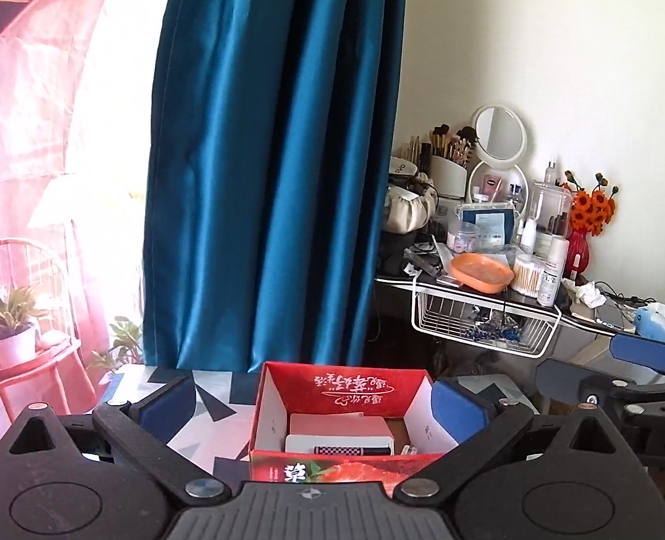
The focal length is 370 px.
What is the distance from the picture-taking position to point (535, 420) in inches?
3.32

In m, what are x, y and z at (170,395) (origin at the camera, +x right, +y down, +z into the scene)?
(-0.056, 0.043, 0.113)

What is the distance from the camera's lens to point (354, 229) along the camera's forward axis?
2.364ft

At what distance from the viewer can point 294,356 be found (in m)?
0.800

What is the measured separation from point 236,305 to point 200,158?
299 millimetres

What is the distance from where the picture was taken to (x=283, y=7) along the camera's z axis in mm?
472

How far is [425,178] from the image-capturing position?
2.967 ft

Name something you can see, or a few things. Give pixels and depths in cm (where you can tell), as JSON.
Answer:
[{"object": "teal curtain", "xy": [270, 160], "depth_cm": 62.7}, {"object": "red cardboard box", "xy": [343, 389], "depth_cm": 64.9}, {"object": "pink flat box", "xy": [336, 423], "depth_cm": 63.0}, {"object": "pink-and-black checkered pen", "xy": [348, 450]}]

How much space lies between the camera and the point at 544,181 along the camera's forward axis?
1.048 meters

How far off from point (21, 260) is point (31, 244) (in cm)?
4.9

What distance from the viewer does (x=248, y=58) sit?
0.481m

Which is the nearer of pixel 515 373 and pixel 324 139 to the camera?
pixel 324 139

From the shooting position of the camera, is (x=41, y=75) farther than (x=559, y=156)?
No

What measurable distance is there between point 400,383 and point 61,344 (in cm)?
90.4

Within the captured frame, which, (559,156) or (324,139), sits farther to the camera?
(559,156)

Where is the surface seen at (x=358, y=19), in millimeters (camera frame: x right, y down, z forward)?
(56, -484, 584)

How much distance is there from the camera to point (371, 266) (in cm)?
77.6

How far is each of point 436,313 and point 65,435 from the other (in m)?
0.969
